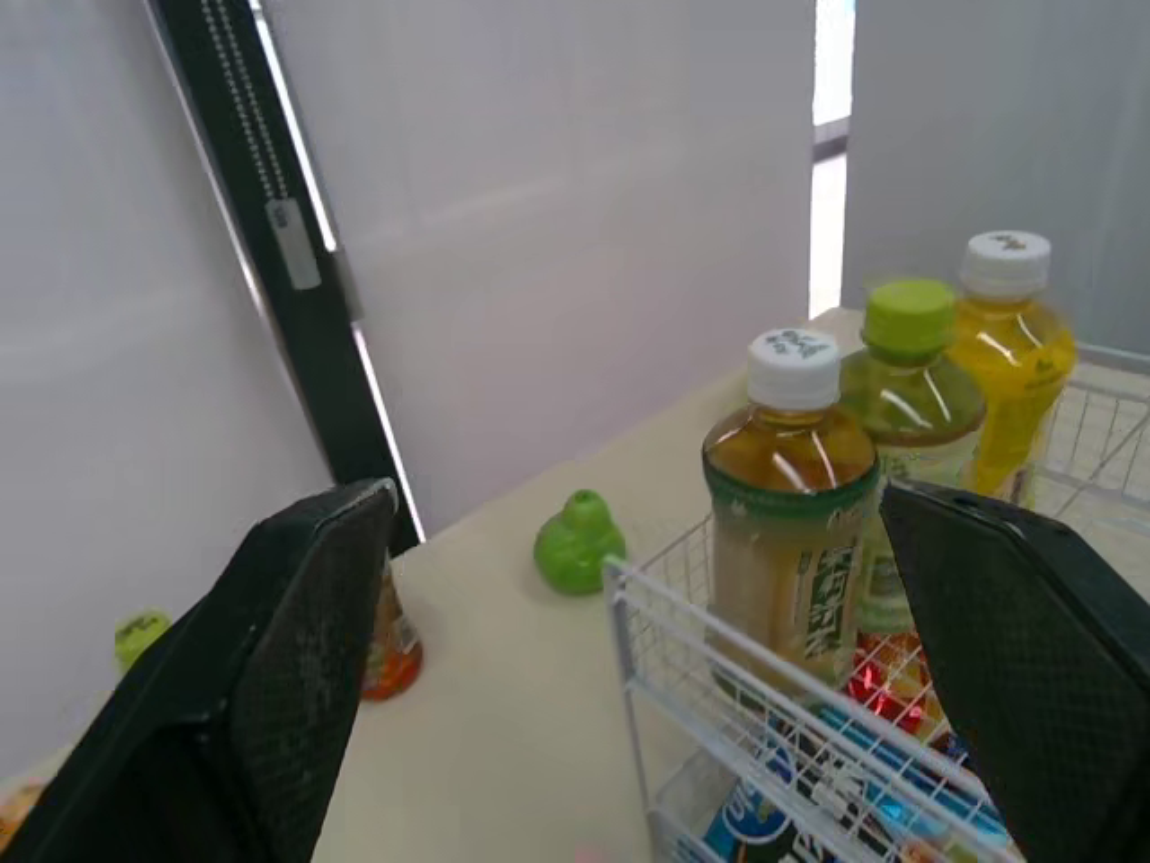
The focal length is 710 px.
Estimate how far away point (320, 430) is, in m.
0.702
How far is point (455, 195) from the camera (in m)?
0.722
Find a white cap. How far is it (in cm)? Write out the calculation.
Pixel: (793, 364)
Edge pixels: (748, 369), (838, 369)
Apparent size = 838 - 748 = 90 px
Physical size ≈ 2.8 cm
Distance from the camera = focal length * physical size / apparent size = 710 * 2.8 / 90 = 22.1 cm
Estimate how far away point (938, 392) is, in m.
0.255
